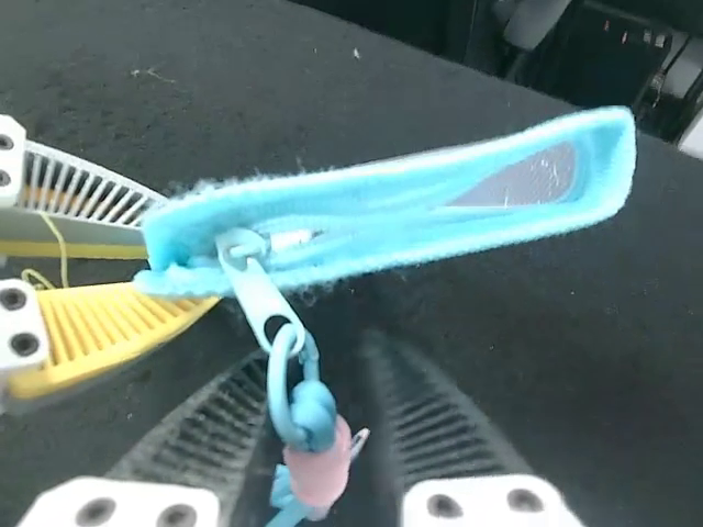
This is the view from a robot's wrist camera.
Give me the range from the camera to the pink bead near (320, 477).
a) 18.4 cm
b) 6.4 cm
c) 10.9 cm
c
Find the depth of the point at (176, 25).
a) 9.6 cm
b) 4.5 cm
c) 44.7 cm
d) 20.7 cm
c
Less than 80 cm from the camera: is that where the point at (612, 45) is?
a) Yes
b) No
b
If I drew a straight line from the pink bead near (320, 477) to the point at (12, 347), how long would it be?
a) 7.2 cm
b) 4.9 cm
a
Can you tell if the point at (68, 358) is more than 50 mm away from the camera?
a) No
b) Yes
b
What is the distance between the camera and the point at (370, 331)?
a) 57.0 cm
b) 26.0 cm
b
